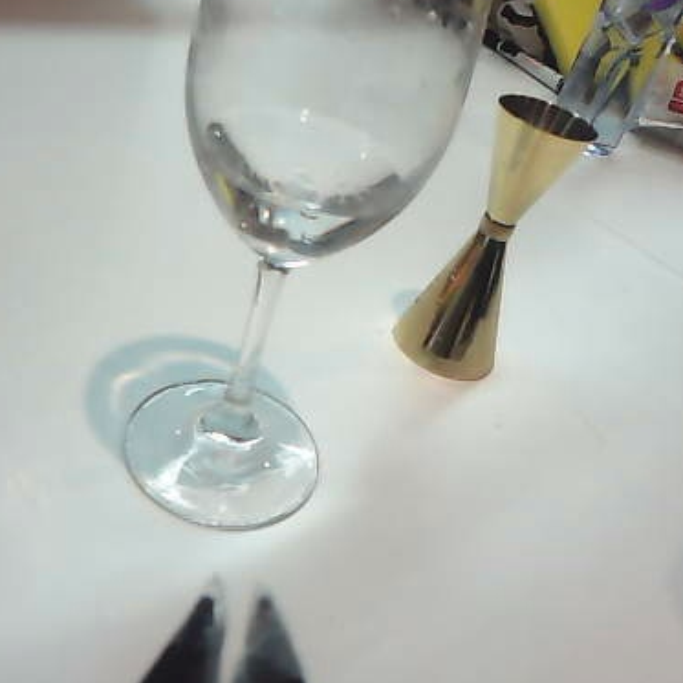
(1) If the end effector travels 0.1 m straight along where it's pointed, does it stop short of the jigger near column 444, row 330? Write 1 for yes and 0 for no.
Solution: 1
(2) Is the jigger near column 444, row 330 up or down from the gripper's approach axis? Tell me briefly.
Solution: Move the gripper down.
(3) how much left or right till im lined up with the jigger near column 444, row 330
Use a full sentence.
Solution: Measured sideways from the fingers, the position of the jigger near column 444, row 330 is 6.6 cm right.
